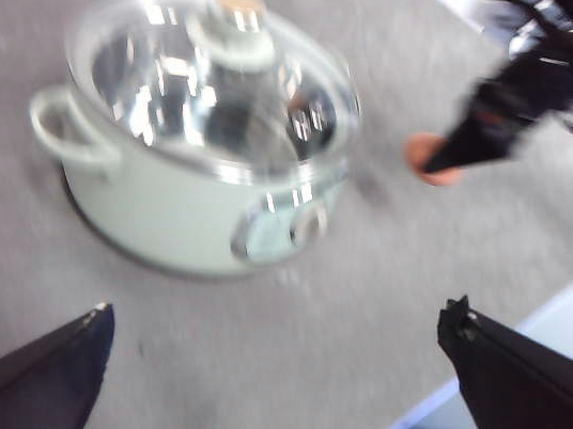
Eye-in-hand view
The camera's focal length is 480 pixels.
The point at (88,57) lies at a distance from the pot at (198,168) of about 0.130 meters.
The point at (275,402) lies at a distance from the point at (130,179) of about 0.202 meters.
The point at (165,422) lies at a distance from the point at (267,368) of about 0.089 meters.
